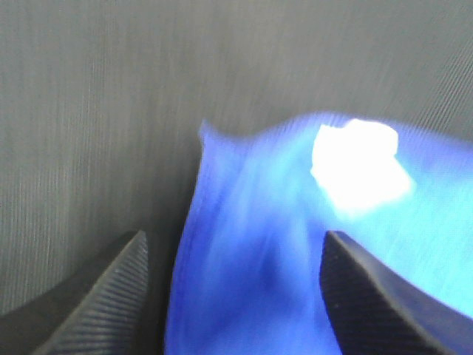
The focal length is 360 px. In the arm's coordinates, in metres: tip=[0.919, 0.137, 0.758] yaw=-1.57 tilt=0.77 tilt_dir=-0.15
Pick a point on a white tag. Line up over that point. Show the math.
White tag: pixel (358, 166)
Where the gripper would land: (227, 263)
Gap right in the picture: about 0.057 m
Gap up in the picture: about 0.043 m
Picture right, in the arm's axes = (cos(yaw), sin(yaw)) = (cos(-1.57), sin(-1.57)) = (0.001, -1.000)
Picture up, in the arm's axes = (-sin(yaw), cos(yaw)) = (1.000, 0.001)
Move = gap right * picture right + gap up * picture up = 0.057 * (0.001, -1.000) + 0.043 * (1.000, 0.001) = (0.043, -0.057) m
Goal = tip + move = (0.919, 0.137) + (0.043, -0.057) = (0.962, 0.080) m
Length of the move = sqrt(0.043^2 + (-0.057)^2) = 0.071 m
Lined up before moving (within 0.02 m)? 0.071 >= 0.02, so no
